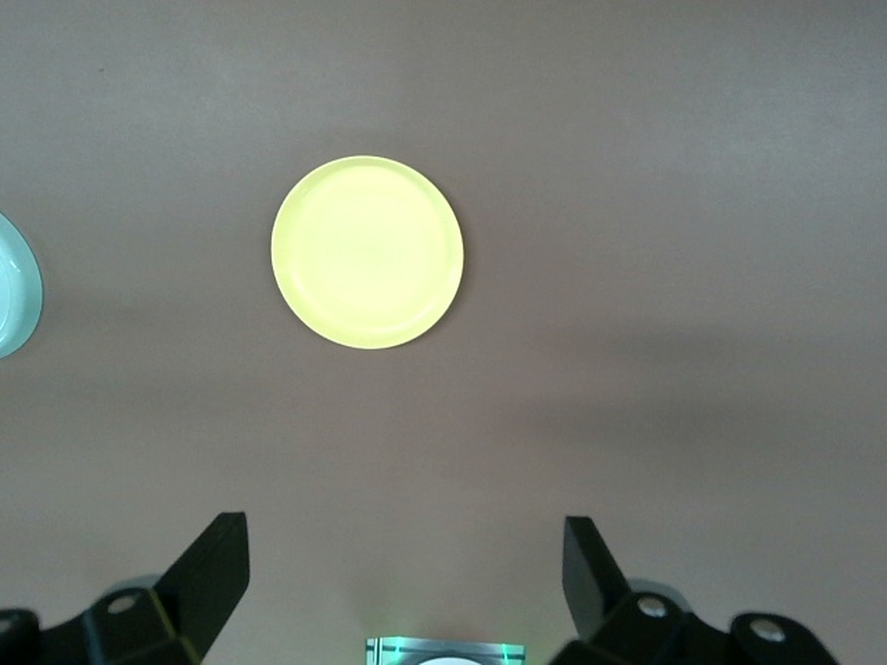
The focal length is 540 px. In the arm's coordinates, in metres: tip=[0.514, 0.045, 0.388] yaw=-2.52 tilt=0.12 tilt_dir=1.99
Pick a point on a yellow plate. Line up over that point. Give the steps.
Yellow plate: pixel (367, 255)
Going straight down, the gripper lands at: (441, 308)
Gap right in the picture ≈ -0.072 m
Gap up in the picture ≈ 0.051 m
Picture right, in the arm's axes = (cos(yaw), sin(yaw)) = (cos(-2.52), sin(-2.52)) = (-0.813, -0.582)
Picture up, in the arm's axes = (-sin(yaw), cos(yaw)) = (0.582, -0.813)
Move = gap right * picture right + gap up * picture up = -0.072 * (-0.813, -0.582) + 0.051 * (0.582, -0.813) = (0.088, 0.000) m
New position = tip + move = (0.514, 0.045) + (0.088, 0.000) = (0.602, 0.045) m
Length of the move = sqrt(0.088^2 + 0.000^2) = 0.088 m
Lined up before the move (within 0.02 m)? 0.088 >= 0.02, so no
